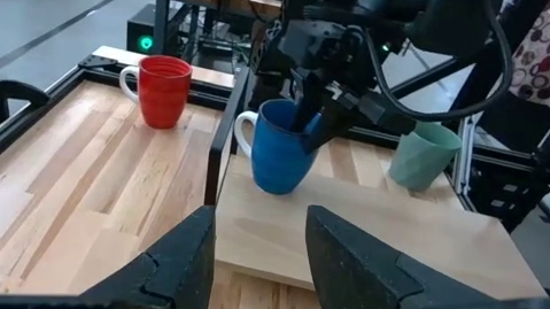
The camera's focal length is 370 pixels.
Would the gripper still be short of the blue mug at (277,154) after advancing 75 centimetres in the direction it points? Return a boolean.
False
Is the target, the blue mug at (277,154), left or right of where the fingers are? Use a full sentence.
To line up with the blue mug at (277,154), the gripper must shift right.
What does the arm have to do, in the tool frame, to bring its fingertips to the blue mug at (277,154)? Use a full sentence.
Move the gripper 4.3 centimetres right, 9.4 centimetres down and 33.0 centimetres forward.
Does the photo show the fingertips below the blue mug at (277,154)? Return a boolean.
True.
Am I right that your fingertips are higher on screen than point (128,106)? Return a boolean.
False.
